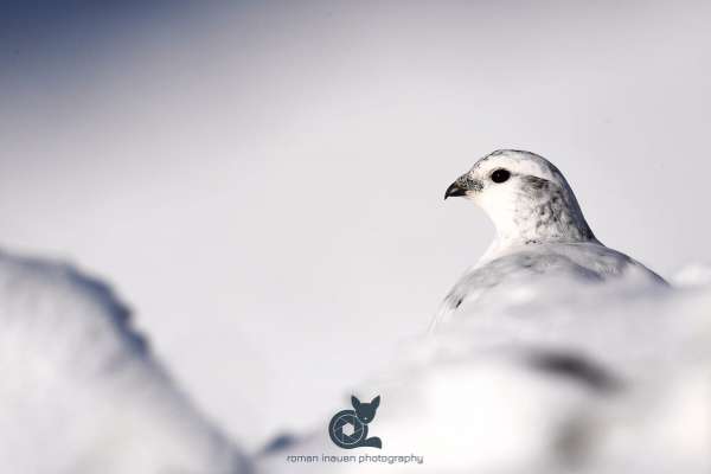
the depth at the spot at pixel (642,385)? 351 millimetres
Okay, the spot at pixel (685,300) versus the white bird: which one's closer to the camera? the spot at pixel (685,300)
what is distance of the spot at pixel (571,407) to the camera 353 millimetres
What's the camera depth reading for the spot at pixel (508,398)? 355 millimetres
